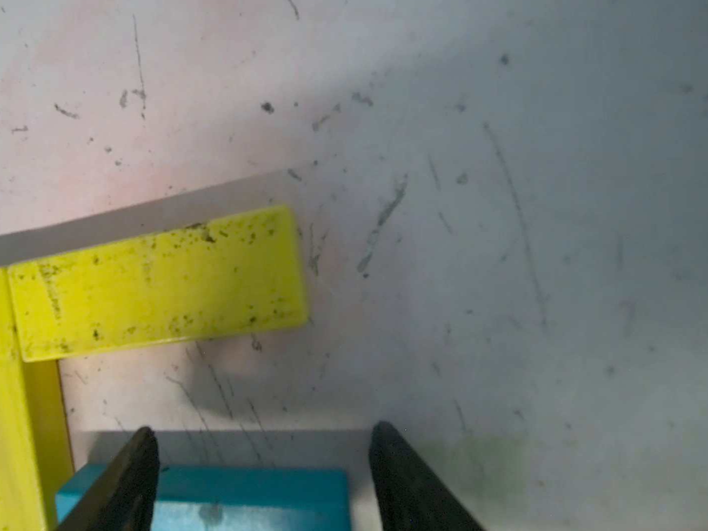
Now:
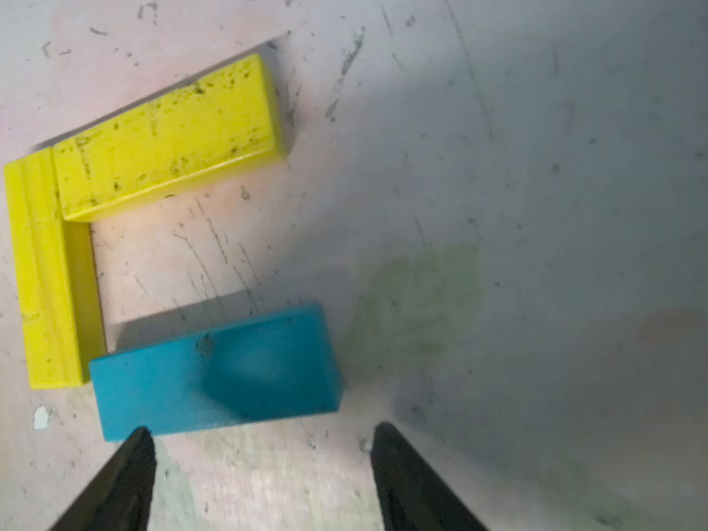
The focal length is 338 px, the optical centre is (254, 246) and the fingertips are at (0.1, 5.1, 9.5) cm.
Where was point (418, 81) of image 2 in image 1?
[467, 250]
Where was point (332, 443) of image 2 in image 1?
out of view
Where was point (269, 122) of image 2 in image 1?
[299, 293]
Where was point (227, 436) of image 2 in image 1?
out of view
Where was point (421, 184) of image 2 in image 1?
[465, 365]
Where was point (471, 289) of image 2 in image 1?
[514, 485]
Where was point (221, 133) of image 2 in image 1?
[237, 296]
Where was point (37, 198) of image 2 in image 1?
out of view
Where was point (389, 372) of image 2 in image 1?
out of view
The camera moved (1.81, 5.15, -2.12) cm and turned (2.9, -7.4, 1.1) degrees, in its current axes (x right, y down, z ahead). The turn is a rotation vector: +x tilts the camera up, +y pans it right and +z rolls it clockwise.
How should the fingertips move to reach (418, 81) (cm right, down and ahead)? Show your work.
Match in image 1: (467, 250)
Lens distortion: small
With the camera's turn undone = (467, 250) rotated by (-2.9, 7.4, -1.1) degrees = (534, 263)
Disparity in y = 263 - 81 = 182 px
Pixels from centre = 263 - 246 = 17 px
Depth = (focal length × move down - pixels from centre × move ahead) / disparity = (338 × 5.15 - 17 × (-2.12)) / 182 = (1740.7 - (-36.04)) / 182 = 1776.74 / 182 = 9.8 cm
Right of the camera ≈ 4.7 cm
Down from the camera ≈ -4.5 cm
Offset = (right, down, depth) - fingertips = (4.7, -4.5, 9.8) - (0.1, 5.1, 9.5) = (4.6, -9.6, 0.3) cm
Would the fingertips close on that exact spot? no
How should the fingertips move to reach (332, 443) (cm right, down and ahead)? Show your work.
Match in image 1: out of view, so can't triangulate
Depth ≈ 11.4 cm
Right of the camera ≈ 2.6 cm
Down from the camera ≈ 6.2 cm
Offset = (right, down, depth) - fingertips = (2.6, 6.2, 11.4) - (0.1, 5.1, 9.5) = (2.5, 1.1, 1.9) cm
Would the fingertips close on that exact spot? no
